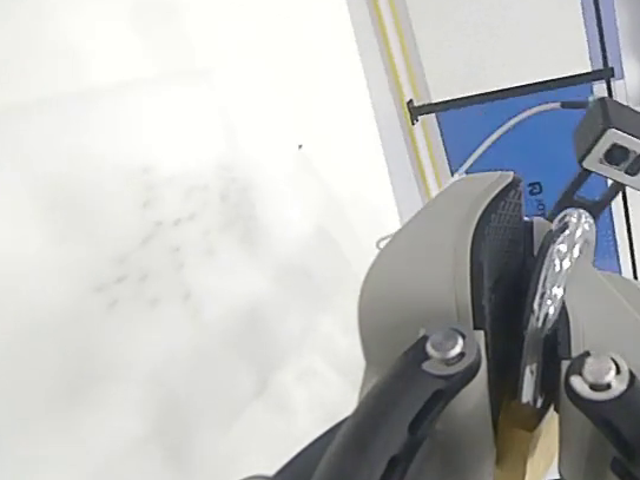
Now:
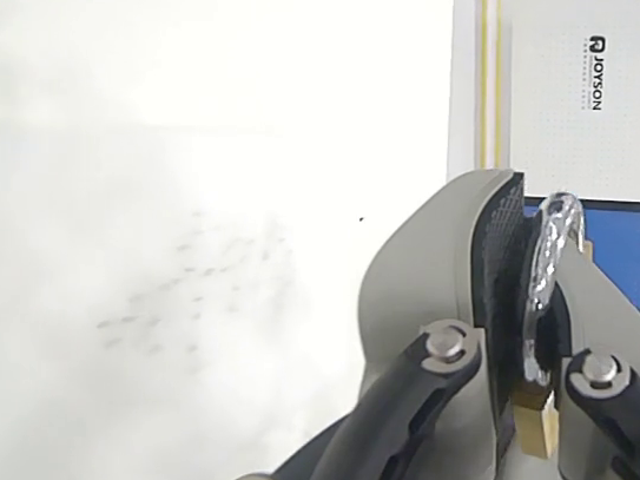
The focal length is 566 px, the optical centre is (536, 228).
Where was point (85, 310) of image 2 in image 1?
[78, 279]
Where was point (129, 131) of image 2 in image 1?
[54, 101]
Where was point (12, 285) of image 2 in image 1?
[4, 269]
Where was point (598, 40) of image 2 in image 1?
out of view
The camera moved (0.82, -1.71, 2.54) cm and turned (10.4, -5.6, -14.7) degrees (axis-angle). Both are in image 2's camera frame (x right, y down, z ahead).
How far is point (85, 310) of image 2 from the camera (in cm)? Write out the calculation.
In image 1: (78, 279)
Lens distortion: too large to triangulate
Depth ≈ 23.5 cm
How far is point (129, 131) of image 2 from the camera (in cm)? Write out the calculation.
In image 1: (54, 101)
Lens distortion: too large to triangulate
Depth ≈ 25.0 cm
